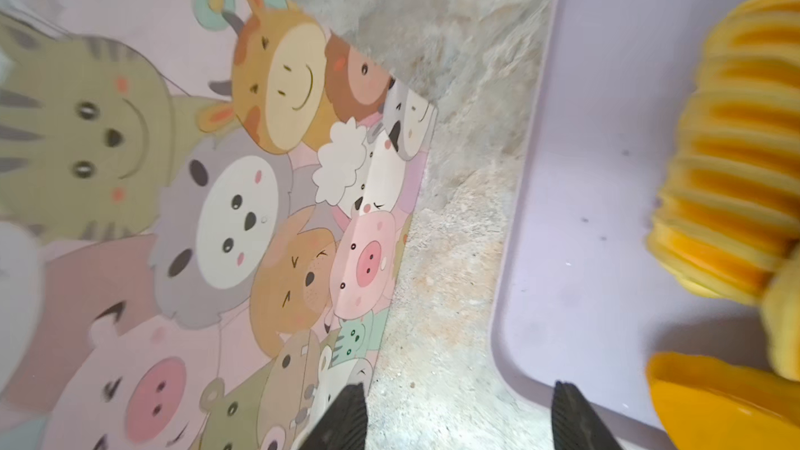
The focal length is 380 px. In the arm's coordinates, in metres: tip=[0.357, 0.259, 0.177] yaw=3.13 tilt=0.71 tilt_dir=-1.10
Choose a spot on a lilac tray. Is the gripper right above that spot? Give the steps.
Lilac tray: pixel (590, 306)
Spot straight below the gripper: (544, 314)
Error right in the picture ≈ 0.027 m
Error up in the picture ≈ 0.006 m
Picture right, in the arm's axes = (cos(yaw), sin(yaw)) = (cos(3.13), sin(3.13)) = (-1.000, 0.012)
Picture up, in the arm's axes = (-sin(yaw), cos(yaw)) = (-0.012, -1.000)
Move = error right × picture right + error up × picture up = 0.027 × (-1.000, 0.012) + 0.006 × (-0.012, -1.000) = (-0.027, -0.006) m
Goal = tip + move = (0.357, 0.259) + (-0.027, -0.006) = (0.330, 0.253) m
Distance to move = √((-0.027)² + (-0.006)²) = 0.028 m
Lined up (within 0.02 m)? 0.028 ≥ 0.02, so no
